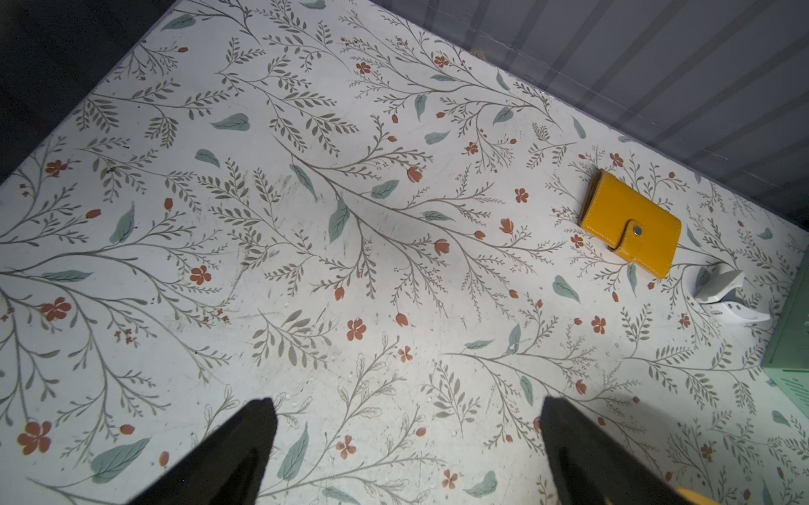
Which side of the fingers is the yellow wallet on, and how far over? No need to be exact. Right 243 mm
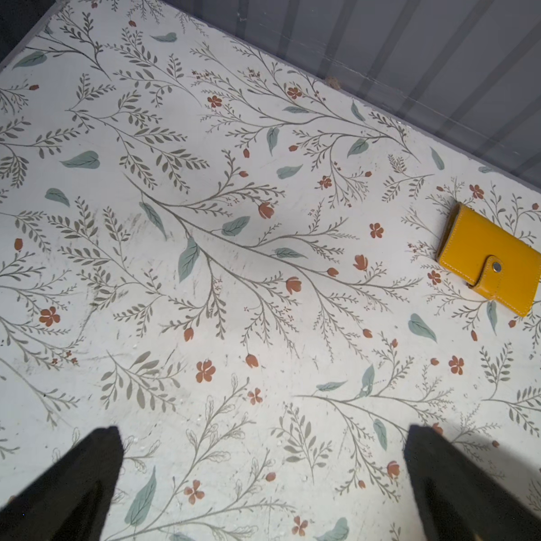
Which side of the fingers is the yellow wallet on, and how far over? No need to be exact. Right 227 mm
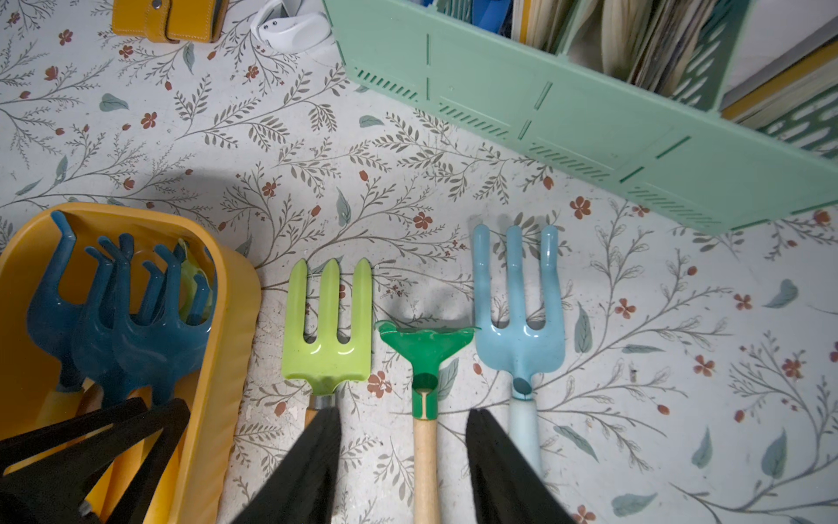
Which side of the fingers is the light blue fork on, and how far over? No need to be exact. Right 84 mm
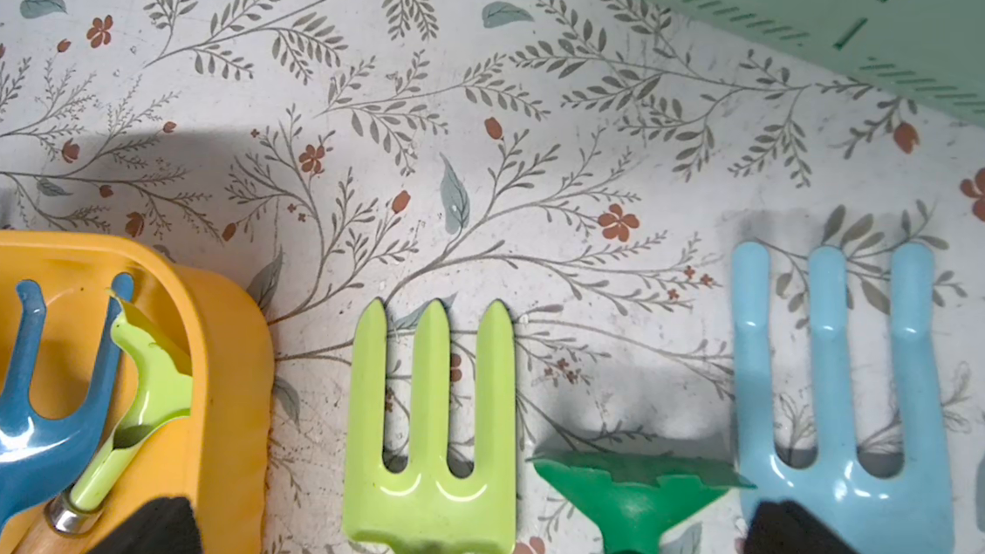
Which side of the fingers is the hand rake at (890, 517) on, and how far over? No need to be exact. Right 138 mm
